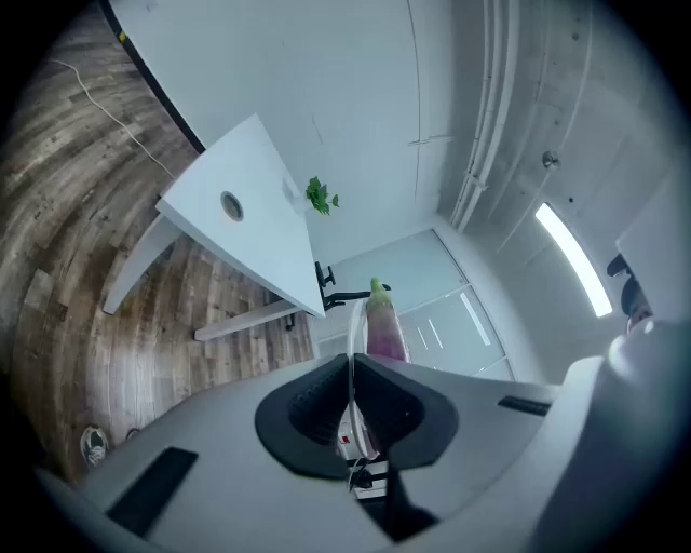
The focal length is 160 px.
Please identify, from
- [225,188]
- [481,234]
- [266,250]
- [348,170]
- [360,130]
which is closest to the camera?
[225,188]

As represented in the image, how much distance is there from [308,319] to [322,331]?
0.286 meters

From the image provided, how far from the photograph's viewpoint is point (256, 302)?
1.370 meters

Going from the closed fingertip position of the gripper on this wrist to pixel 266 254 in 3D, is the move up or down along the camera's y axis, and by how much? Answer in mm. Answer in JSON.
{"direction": "up", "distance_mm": 103}

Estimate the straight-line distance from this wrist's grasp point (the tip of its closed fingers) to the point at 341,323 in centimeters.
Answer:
222.4

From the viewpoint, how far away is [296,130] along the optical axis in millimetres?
1135

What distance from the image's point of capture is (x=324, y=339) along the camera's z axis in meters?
2.191

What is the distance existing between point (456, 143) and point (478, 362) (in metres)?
2.877

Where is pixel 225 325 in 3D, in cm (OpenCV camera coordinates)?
(-56.9, 23.8, 64.3)

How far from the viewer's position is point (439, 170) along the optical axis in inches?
74.91

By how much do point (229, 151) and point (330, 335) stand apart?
2.229m

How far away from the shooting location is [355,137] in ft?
4.393

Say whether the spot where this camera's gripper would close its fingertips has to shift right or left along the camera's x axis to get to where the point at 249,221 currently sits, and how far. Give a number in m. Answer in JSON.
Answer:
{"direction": "left", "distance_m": 0.231}

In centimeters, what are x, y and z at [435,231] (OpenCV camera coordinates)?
(150.8, -73.5, 252.4)

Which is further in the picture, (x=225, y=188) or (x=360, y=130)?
(x=360, y=130)

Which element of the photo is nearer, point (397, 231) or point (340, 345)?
point (340, 345)

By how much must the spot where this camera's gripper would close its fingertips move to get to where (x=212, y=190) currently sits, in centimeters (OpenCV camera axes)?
(-24.7, -20.4, 11.2)

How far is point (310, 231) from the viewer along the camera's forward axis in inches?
86.85

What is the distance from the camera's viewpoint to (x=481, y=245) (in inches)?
87.06

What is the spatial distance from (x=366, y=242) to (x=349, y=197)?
99.6 centimetres

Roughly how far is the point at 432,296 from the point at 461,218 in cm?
141.3

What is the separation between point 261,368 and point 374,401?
55.31 inches

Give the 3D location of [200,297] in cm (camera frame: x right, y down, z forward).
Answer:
(-89.9, 14.0, 80.0)

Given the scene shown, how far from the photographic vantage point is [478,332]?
174.4 cm

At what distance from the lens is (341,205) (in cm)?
200.7

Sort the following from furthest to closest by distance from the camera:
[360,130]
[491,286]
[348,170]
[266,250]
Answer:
[491,286] > [348,170] > [360,130] > [266,250]

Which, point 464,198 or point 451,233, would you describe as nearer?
point 464,198
